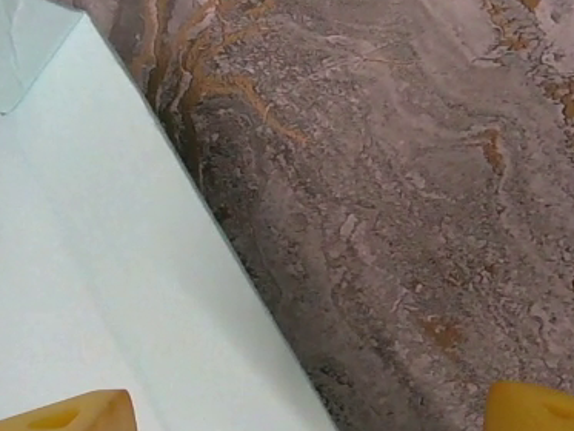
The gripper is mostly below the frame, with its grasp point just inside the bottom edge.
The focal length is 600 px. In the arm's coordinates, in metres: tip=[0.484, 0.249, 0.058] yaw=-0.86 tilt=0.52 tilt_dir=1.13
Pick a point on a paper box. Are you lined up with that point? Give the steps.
Paper box: at (36, 270)
Where the gripper would land: (348, 356)
Gap right in the image: about -0.076 m
Gap up in the image: about 0.018 m
Image right, in the arm's axes = (cos(yaw), sin(yaw)) = (cos(-0.86), sin(-0.86)) = (0.652, -0.758)
Image up, in the arm's axes = (-sin(yaw), cos(yaw)) = (0.758, 0.652)
Move = gap right * image right + gap up * image up = -0.076 * (0.652, -0.758) + 0.018 * (0.758, 0.652) = (-0.036, 0.069) m
Goal = tip + move = (0.484, 0.249) + (-0.036, 0.069) = (0.448, 0.318) m
Length of the move = sqrt((-0.036)^2 + 0.069^2) = 0.078 m
Lined up (within 0.02 m)? 0.078 >= 0.02, so no
